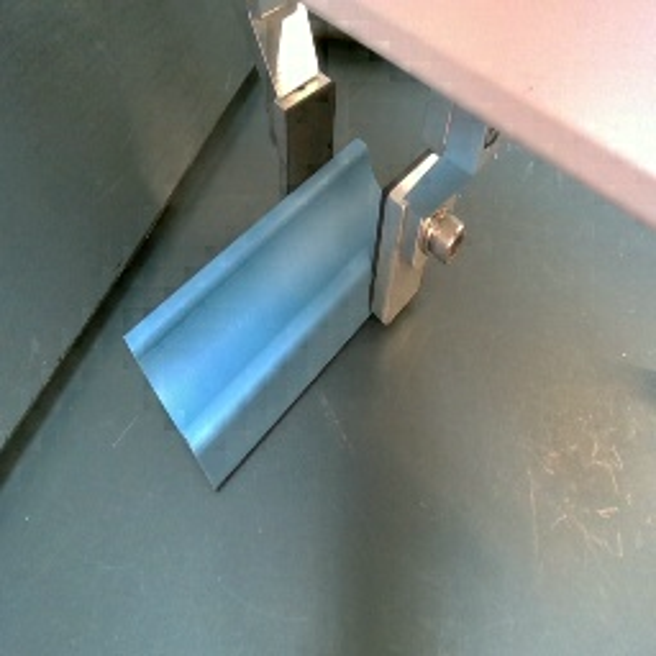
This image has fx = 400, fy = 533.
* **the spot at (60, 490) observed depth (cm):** 12.2
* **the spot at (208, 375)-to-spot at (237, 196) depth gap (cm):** 6.7
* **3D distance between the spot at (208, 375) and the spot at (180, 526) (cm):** 3.3
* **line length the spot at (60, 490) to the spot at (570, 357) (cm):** 16.6
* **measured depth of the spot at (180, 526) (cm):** 11.4
